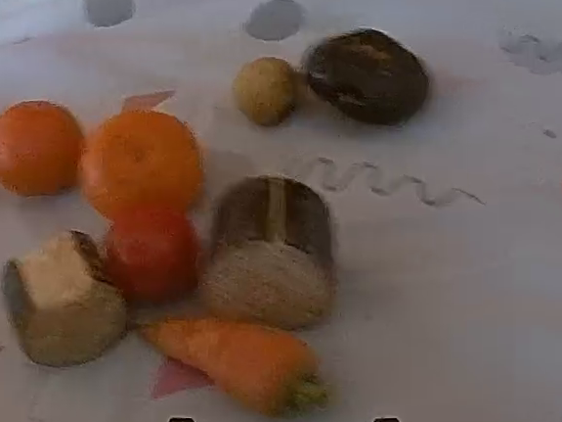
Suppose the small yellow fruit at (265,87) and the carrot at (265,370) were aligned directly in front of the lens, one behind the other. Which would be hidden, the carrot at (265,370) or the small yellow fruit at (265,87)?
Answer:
the small yellow fruit
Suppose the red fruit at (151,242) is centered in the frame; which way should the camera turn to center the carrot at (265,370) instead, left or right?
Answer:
right
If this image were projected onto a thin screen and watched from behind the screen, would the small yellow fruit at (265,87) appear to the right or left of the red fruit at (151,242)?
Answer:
left
